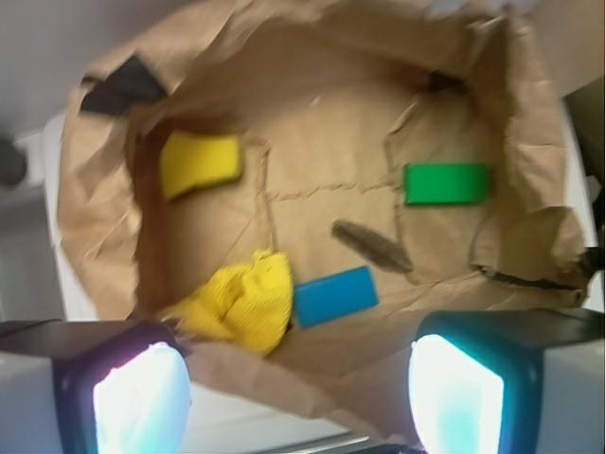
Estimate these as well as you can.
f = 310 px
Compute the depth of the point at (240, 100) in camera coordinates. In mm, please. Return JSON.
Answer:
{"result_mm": 238}
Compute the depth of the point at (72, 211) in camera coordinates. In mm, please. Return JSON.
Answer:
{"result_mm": 137}
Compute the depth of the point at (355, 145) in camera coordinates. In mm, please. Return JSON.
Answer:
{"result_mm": 245}
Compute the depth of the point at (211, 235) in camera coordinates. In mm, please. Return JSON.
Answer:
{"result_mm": 240}
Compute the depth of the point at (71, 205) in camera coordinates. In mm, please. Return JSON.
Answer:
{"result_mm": 136}
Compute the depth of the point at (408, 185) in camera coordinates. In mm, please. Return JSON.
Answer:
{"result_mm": 229}
